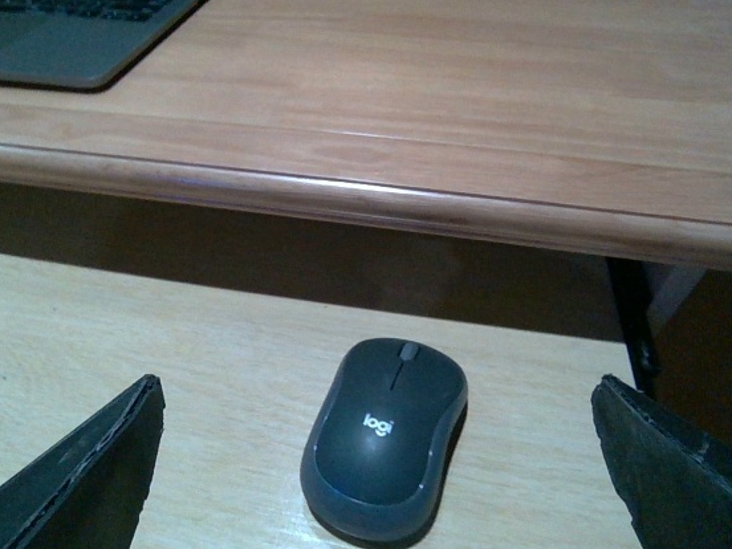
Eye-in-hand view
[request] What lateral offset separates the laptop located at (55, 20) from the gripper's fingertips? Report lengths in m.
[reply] 0.207 meters to the left
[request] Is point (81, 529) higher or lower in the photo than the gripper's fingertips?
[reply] lower
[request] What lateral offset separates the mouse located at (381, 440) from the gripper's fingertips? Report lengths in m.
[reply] 0.011 meters to the right
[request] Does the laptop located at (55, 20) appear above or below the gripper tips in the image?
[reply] above
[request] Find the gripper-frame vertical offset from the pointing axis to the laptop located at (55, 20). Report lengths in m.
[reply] 0.042 meters up
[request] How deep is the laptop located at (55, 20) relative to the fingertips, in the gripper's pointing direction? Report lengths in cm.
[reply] 34.1 centimeters
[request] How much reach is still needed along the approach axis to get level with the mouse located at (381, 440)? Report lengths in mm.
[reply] 69 millimeters
